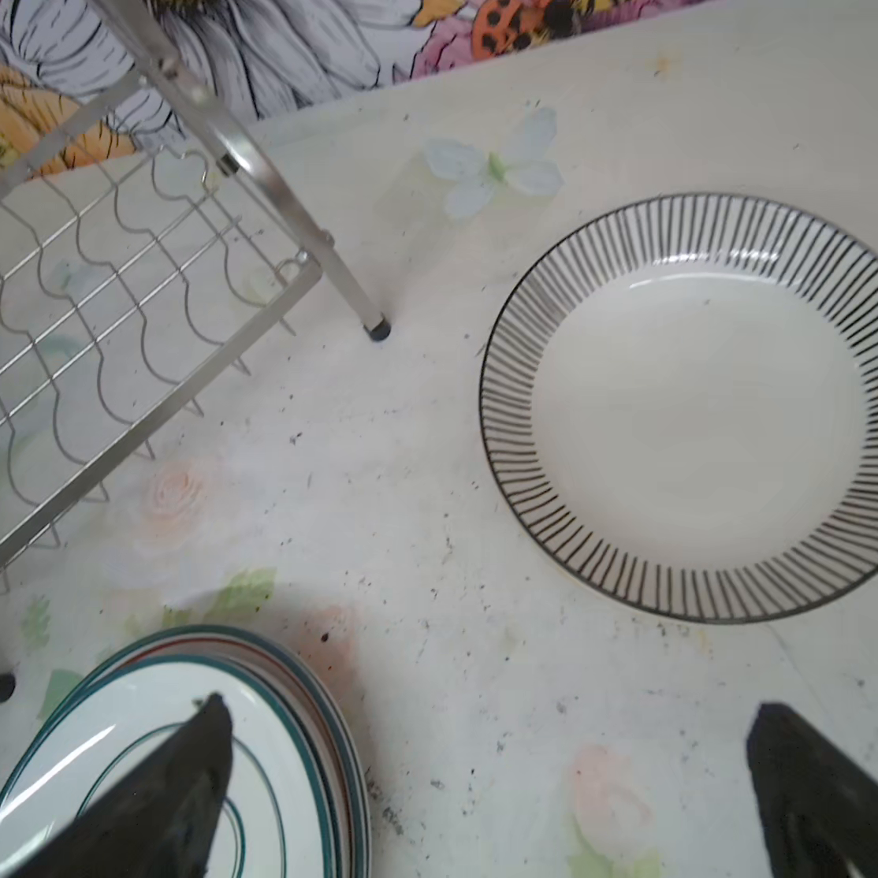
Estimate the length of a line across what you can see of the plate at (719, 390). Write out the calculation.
Actual size ≈ 19.9 cm
Edge pixels: (716, 195), (716, 622)
Apparent size = 622 − 195 = 427 px
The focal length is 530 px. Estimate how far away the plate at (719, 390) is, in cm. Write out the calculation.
Depth = focal length × actual size / apparent size = 530 × 19.9 / 427 = 24.7 cm
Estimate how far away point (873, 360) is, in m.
0.243
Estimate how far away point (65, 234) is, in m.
0.472
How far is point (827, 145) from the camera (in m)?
0.341
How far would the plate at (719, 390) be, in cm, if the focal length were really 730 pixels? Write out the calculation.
Depth = focal length × actual size / apparent size = 730 × 19.9 / 427 = 34.0 cm
